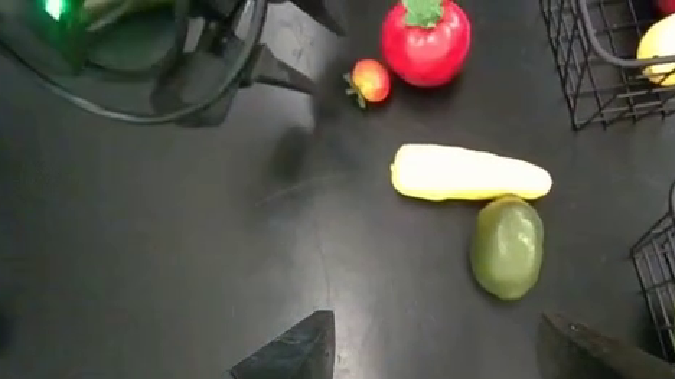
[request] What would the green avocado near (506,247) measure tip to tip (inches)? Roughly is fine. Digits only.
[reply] 3
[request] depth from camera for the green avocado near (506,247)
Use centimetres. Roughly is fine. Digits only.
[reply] 33
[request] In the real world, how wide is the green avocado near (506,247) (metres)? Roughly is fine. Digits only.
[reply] 0.05
